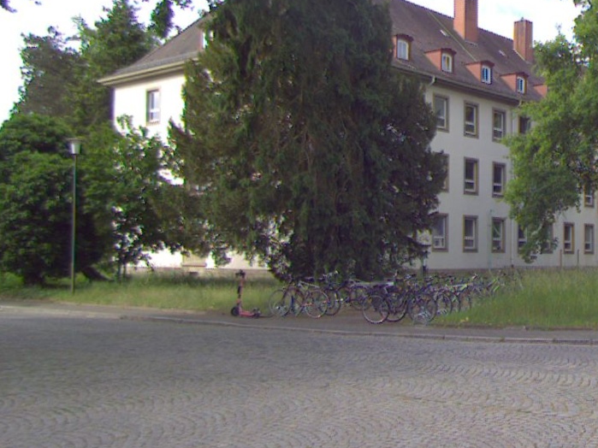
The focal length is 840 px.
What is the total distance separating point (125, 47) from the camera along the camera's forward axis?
5905cm

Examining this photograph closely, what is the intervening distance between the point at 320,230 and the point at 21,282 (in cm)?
1159

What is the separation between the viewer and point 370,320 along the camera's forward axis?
19291 millimetres

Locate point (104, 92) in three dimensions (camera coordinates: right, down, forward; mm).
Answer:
(-12077, -8136, 59404)

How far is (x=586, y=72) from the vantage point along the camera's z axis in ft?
114

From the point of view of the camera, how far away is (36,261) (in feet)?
115

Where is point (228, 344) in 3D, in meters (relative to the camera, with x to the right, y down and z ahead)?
(-1.04, 1.85, 13.99)

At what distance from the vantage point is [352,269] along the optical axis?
2935cm

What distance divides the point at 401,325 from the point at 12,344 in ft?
23.6

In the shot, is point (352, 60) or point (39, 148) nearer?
point (352, 60)

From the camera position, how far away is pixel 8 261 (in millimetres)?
35596

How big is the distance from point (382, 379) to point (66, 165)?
89.1ft

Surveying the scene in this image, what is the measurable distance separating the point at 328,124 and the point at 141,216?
32.5 feet

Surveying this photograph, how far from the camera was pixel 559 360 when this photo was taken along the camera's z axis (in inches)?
420

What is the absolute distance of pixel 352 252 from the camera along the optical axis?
2932cm

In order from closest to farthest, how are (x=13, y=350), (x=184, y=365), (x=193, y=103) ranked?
(x=184, y=365)
(x=13, y=350)
(x=193, y=103)

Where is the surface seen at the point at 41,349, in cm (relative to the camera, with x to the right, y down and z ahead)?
(-379, 185, 1418)

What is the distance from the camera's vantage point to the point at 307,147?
96.7ft

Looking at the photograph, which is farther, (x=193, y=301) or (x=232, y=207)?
(x=232, y=207)

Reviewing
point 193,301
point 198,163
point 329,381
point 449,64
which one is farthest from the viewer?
point 449,64

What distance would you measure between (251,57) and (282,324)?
16.7 metres

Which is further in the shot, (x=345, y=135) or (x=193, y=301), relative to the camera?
(x=345, y=135)

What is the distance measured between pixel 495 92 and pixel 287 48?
2910cm
